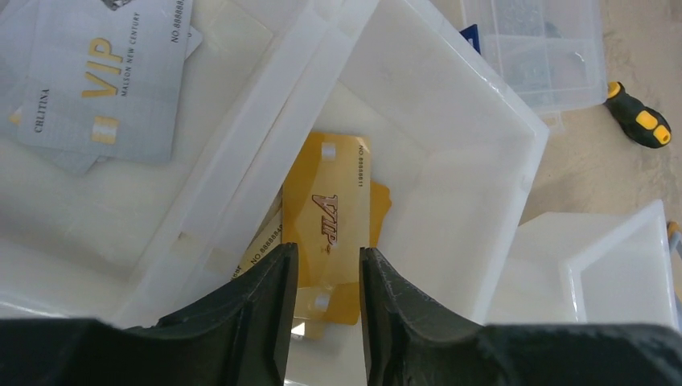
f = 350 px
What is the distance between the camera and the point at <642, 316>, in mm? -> Its depth is about 256 millimeters.
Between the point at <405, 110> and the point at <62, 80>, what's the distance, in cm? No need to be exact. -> 16 centimeters
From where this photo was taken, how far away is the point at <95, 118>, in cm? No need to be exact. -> 15 centimeters, roughly.
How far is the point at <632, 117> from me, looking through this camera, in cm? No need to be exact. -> About 34 centimeters.
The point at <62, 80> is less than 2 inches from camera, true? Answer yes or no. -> No.
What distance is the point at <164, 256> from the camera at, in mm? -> 93 millimeters, roughly.
